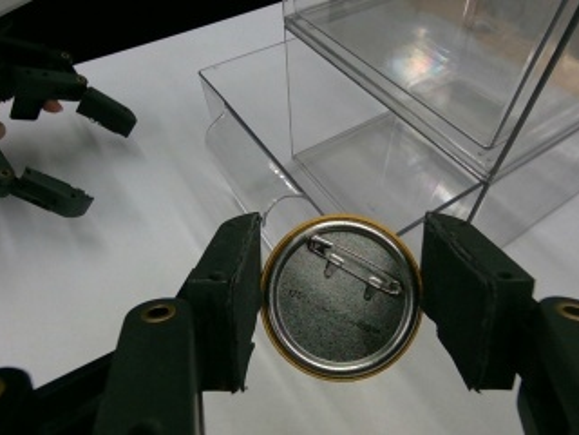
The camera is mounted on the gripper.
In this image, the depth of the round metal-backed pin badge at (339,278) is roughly 9.5 centimetres.
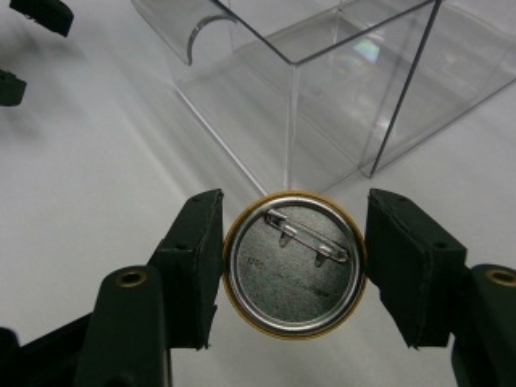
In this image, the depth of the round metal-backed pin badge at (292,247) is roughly 9.5 centimetres.
